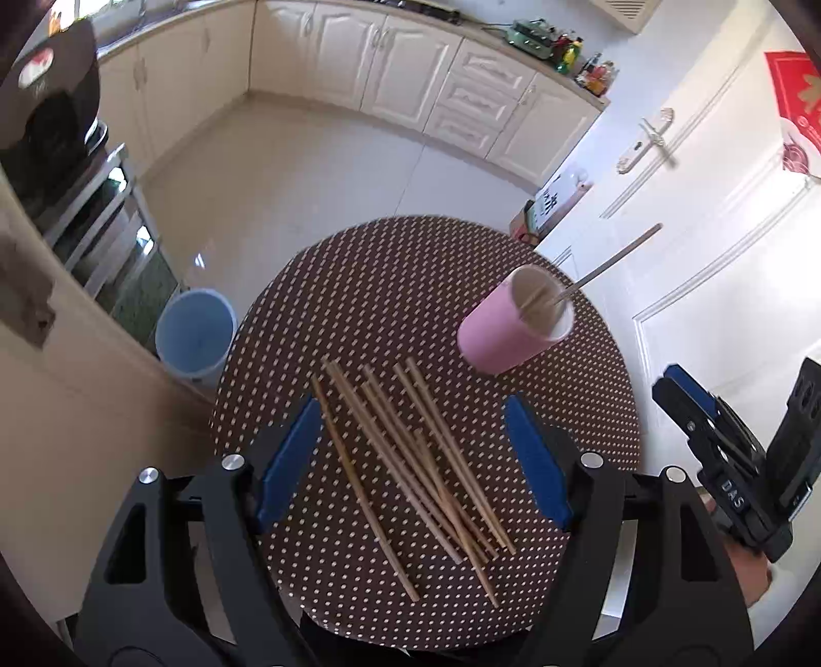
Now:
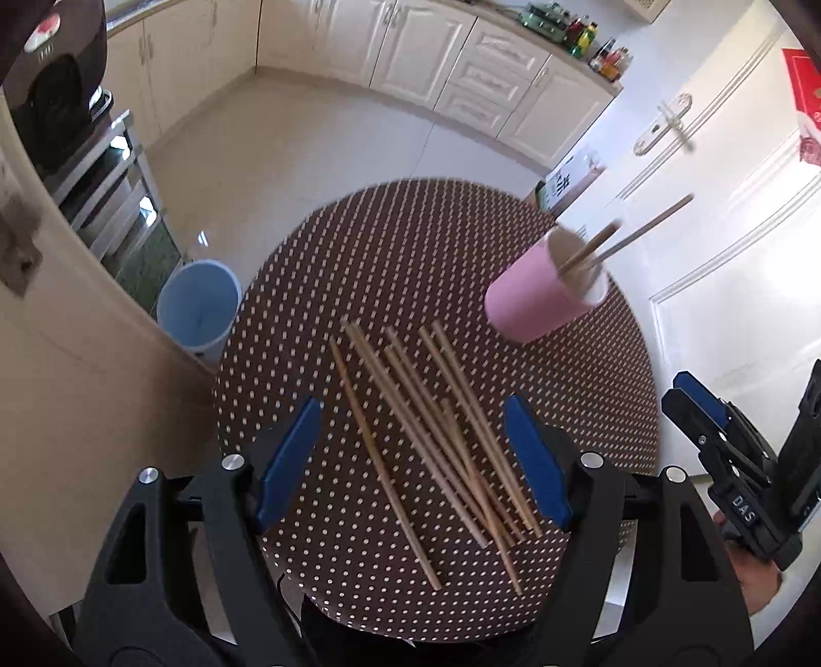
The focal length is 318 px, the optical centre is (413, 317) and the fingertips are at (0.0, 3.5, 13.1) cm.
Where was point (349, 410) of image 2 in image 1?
[331, 440]
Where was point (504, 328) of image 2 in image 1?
[476, 361]
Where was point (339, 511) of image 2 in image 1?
[323, 529]
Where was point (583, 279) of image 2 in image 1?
[551, 314]
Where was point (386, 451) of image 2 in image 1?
[364, 477]
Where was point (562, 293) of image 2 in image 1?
[524, 332]
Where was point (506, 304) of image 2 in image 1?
[478, 338]
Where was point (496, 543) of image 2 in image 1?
[471, 559]
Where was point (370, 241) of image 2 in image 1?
[349, 283]
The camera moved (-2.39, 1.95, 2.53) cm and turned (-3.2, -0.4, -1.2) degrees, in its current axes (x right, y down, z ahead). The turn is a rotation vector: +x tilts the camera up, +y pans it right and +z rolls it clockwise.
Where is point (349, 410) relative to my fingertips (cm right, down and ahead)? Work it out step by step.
Same point in image 1: (331, 440)
Lens distortion: too large to triangulate
Estimated depth: about 25.4 cm
Right of the camera: about -5.3 cm
Down from the camera: about 7.8 cm
From the fingertips = (right, down, depth) - fingertips = (-5.3, 7.8, 25.4) - (0.0, 3.5, 13.1) = (-5.3, 4.3, 12.3) cm
If I closed now, would that point be between the fingertips? no
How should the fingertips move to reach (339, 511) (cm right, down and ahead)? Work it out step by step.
Same point in image 1: (323, 529)
Lens distortion: too large to triangulate
Estimated depth: about 21.8 cm
Right of the camera: about -6.0 cm
Down from the camera: about 15.9 cm
From the fingertips = (right, down, depth) - fingertips = (-6.0, 15.9, 21.8) - (0.0, 3.5, 13.1) = (-6.0, 12.4, 8.7) cm
If I closed now, would that point be between the fingertips? no
